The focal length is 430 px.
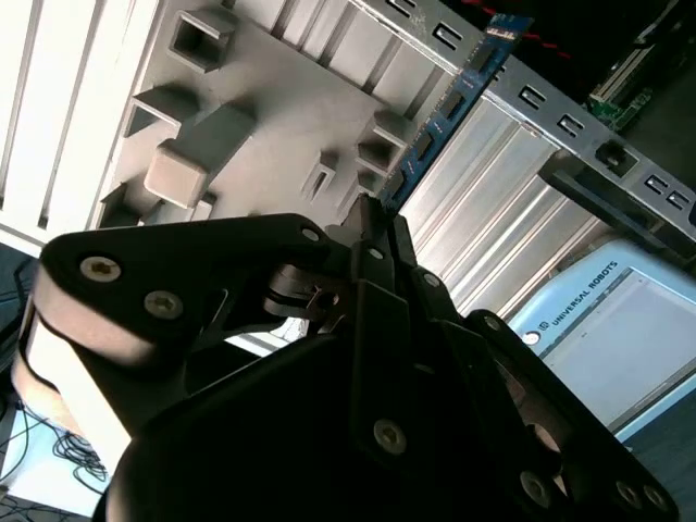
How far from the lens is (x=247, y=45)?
0.315 meters

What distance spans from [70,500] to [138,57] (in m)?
2.202

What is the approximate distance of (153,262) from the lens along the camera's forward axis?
83 mm

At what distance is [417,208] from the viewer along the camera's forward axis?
38.5 centimetres

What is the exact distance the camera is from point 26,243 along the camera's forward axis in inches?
16.20

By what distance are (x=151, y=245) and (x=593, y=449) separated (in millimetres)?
102

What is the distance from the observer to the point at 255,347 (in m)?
0.476

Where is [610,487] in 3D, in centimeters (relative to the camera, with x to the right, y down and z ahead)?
(5.1, 4.4, 8.2)

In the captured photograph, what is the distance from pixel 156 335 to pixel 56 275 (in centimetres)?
2.0

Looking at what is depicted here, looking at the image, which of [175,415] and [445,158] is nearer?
[175,415]

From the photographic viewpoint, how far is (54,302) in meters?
0.072

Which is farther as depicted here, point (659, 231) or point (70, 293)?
point (659, 231)

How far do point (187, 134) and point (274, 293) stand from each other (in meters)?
0.175

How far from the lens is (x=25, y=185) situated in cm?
38.2

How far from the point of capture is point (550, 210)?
1.257 feet

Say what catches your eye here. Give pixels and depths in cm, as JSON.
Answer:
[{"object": "plate", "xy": [273, 109], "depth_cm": 33.9}, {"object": "green-black strip", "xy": [446, 109], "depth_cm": 15.0}]

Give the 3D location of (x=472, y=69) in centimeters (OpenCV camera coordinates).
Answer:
(4.3, -6.4, 14.7)

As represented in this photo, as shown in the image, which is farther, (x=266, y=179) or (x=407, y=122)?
(x=266, y=179)
